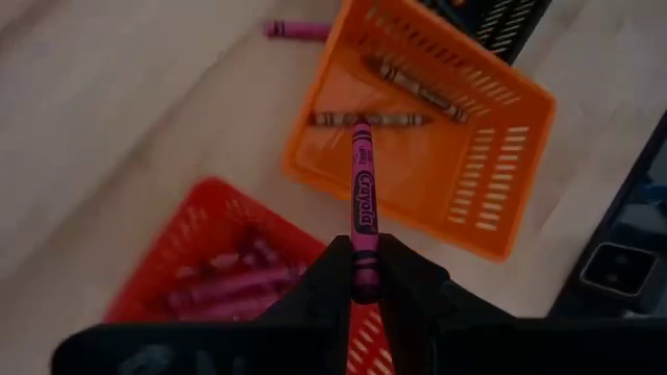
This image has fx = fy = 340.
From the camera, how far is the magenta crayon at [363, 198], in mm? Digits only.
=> 109
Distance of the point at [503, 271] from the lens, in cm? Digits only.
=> 28.5
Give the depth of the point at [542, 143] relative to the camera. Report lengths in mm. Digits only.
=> 218
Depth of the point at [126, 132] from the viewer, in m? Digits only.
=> 0.186
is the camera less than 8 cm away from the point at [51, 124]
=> no
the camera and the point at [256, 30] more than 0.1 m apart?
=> yes
